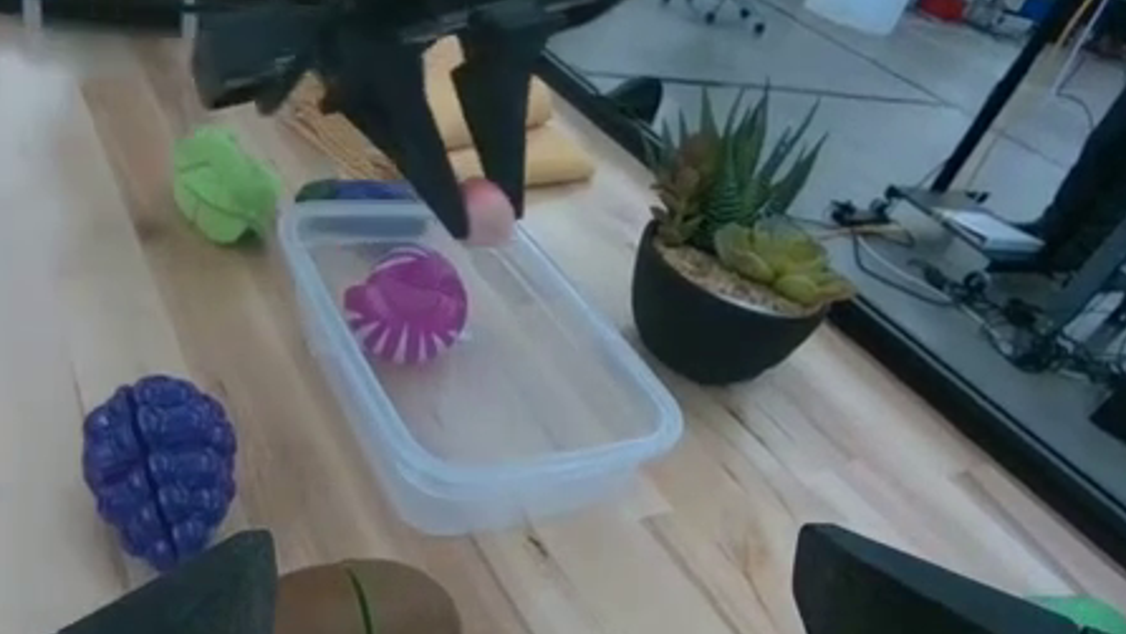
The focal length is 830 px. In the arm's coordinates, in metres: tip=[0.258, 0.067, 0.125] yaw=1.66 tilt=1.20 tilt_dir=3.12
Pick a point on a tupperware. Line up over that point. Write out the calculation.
Tupperware: pixel (508, 438)
Spot straight below the gripper: below the image
Offset right in the image ~ 0.055 m
Offset up in the image ~ 0.195 m
Image right, in the arm's axes = (cos(yaw), sin(yaw)) = (cos(1.66), sin(1.66)) = (-0.089, 0.996)
Image up, in the arm's axes = (-sin(yaw), cos(yaw)) = (-0.996, -0.089)
Move = offset right * image right + offset up * image up = 0.055 * (-0.089, 0.996) + 0.195 * (-0.996, -0.089) = (-0.199, 0.037) m
Target = tip + move = (0.258, 0.067) + (-0.199, 0.037) = (0.059, 0.104) m
Distance to move = sqrt((-0.199)**2 + 0.037**2) = 0.202 m
Lined up to begin with (within 0.02 m)? 0.202 >= 0.02, so no
